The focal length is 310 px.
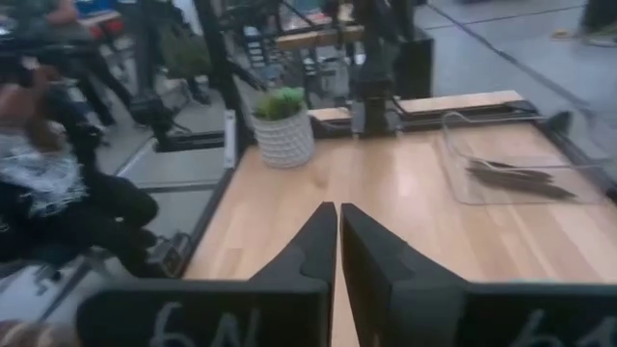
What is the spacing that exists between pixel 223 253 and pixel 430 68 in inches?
89.19

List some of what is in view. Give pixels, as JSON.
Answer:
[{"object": "person", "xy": [48, 183]}]

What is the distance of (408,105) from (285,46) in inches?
49.55

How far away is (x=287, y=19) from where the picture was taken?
6.930 feet

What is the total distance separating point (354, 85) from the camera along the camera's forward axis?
748mm

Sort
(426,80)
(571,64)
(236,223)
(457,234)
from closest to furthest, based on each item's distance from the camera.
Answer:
(457,234) < (236,223) < (426,80) < (571,64)

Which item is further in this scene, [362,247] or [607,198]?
[607,198]

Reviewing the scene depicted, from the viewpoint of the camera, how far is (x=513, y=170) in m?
0.596

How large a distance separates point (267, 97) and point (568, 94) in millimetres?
2943

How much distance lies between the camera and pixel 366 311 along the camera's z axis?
7.5 cm

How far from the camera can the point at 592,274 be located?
1.352 feet

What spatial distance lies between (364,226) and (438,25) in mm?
5354

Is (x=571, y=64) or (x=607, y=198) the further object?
(x=571, y=64)

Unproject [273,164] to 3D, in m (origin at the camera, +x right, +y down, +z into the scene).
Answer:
(-0.084, -0.021, 0.749)

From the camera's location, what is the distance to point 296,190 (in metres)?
0.667

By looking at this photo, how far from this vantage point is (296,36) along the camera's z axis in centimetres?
189.2

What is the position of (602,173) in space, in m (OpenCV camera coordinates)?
(0.515, 0.002, 0.542)

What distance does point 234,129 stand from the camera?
807 mm
